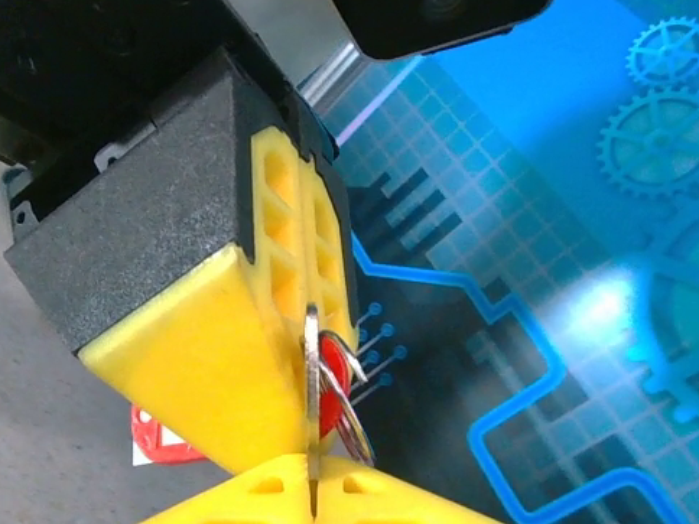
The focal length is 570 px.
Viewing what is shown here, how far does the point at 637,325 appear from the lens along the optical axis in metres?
0.622

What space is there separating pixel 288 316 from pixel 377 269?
718 millimetres

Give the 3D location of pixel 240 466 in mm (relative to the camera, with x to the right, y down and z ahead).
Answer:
(-19, 36, 97)

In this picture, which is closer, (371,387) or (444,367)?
(444,367)

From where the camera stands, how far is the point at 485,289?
28.40 inches

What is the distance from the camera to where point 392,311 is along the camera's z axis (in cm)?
79.0

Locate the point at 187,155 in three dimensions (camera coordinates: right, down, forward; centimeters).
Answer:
(-2.8, -1.8, 9.6)

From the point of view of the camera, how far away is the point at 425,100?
82.4 centimetres

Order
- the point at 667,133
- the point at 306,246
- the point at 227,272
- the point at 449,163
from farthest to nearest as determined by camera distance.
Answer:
the point at 449,163
the point at 667,133
the point at 306,246
the point at 227,272

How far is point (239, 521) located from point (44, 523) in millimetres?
430

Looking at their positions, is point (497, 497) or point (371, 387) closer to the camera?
point (497, 497)

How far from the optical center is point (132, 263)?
0.305 feet

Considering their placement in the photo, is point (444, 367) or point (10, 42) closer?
point (10, 42)

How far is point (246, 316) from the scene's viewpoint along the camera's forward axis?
0.087m

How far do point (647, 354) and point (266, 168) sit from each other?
2.011ft

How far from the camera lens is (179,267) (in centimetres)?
8.8

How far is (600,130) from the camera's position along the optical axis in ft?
2.236

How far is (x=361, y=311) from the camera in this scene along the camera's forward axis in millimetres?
818

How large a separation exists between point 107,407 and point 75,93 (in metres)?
0.472

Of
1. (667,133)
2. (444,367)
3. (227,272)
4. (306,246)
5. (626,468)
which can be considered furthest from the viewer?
(444,367)

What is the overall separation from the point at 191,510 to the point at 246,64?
87mm

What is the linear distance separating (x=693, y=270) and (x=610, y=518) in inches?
10.69

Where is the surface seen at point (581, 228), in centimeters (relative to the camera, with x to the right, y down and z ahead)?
(26.7, -3.8, 67.4)
